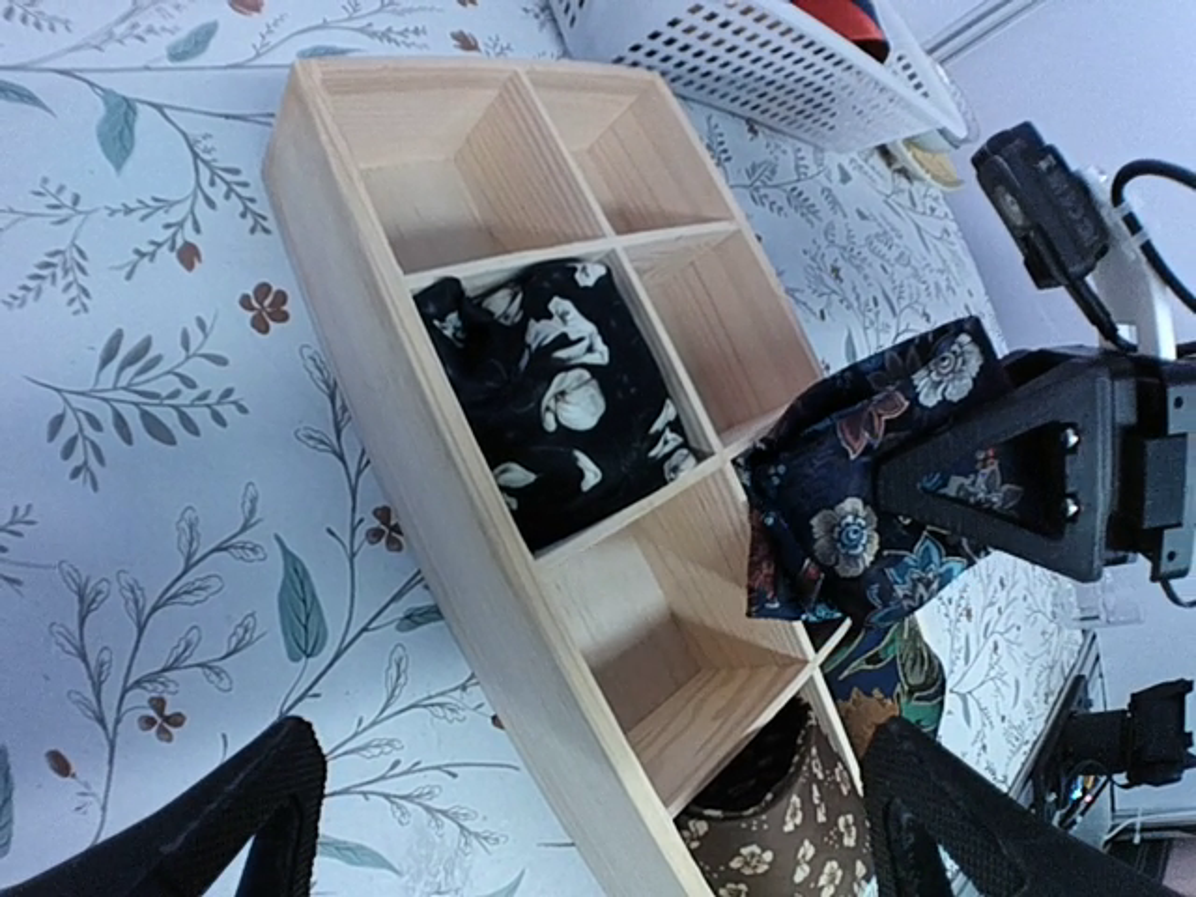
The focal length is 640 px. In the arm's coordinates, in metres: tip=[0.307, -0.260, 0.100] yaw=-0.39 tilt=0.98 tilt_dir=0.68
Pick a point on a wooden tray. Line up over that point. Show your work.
Wooden tray: pixel (628, 677)
Where the gripper would land: (404, 718)
Offset right in the picture ≈ 0.078 m
Offset up in the picture ≈ 0.014 m
Picture right, in the arm's axes = (cos(yaw), sin(yaw)) = (cos(-0.39), sin(-0.39)) = (0.925, -0.380)
Picture up, in the arm's axes = (-sin(yaw), cos(yaw)) = (0.380, 0.925)
Move = offset right × picture right + offset up × picture up = 0.078 × (0.925, -0.380) + 0.014 × (0.380, 0.925) = (0.077, -0.017) m
Goal = tip + move = (0.307, -0.260) + (0.077, -0.017) = (0.384, -0.277) m
Length of the move = √(0.077² + (-0.017)²) = 0.079 m
Lined up already (within 0.02 m)? 0.079 ≥ 0.02, so no
